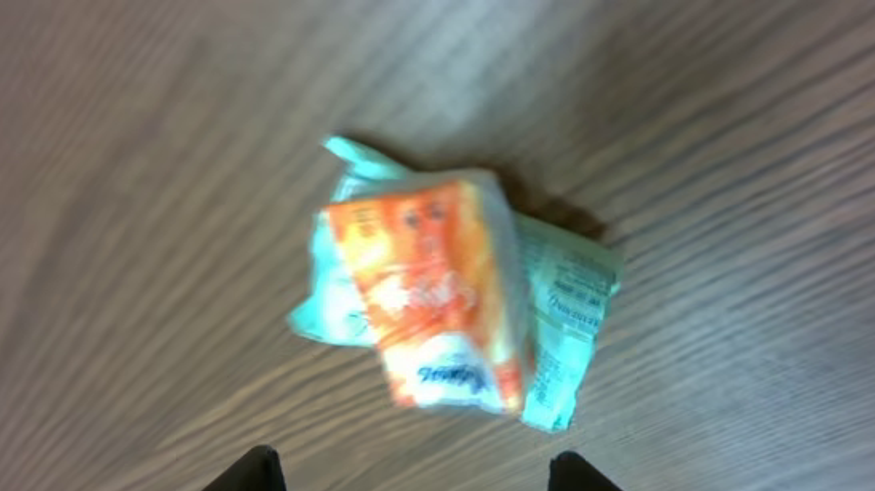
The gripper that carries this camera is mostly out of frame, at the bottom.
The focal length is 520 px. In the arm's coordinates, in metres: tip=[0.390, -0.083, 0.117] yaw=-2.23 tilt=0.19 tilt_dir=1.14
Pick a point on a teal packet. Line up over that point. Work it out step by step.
Teal packet: at (571, 269)
Spot straight below the gripper: (470, 300)
Offset right in the image: about 0.030 m
Offset up in the image: about 0.003 m
Image right, in the arm's axes = (cos(yaw), sin(yaw)) = (cos(-2.23), sin(-2.23)) = (-0.612, -0.790)
Image up, in the arm's axes = (-sin(yaw), cos(yaw)) = (0.790, -0.612)
Move = offset right * image right + offset up * image up = 0.030 * (-0.612, -0.790) + 0.003 * (0.790, -0.612) = (-0.016, -0.026) m
Goal = tip + move = (0.390, -0.083) + (-0.016, -0.026) = (0.374, -0.109) m
Length of the move = sqrt((-0.016)^2 + (-0.026)^2) = 0.031 m
Lined up already (within 0.02 m)? 0.031 >= 0.02, so no
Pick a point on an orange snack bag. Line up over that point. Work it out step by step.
Orange snack bag: at (426, 237)
Spot straight below the gripper: (470, 300)
Offset right in the image: about -0.013 m
Offset up in the image: about 0.017 m
Image right, in the arm's axes = (cos(yaw), sin(yaw)) = (cos(-2.23), sin(-2.23)) = (-0.612, -0.790)
Image up, in the arm's axes = (-sin(yaw), cos(yaw)) = (0.790, -0.612)
Move = offset right * image right + offset up * image up = -0.013 * (-0.612, -0.790) + 0.017 * (0.790, -0.612) = (0.021, 0.000) m
Goal = tip + move = (0.390, -0.083) + (0.021, 0.000) = (0.411, -0.083) m
Length of the move = sqrt(0.021^2 + 0.000^2) = 0.021 m
Lined up already (within 0.02 m)? 0.021 >= 0.02, so no
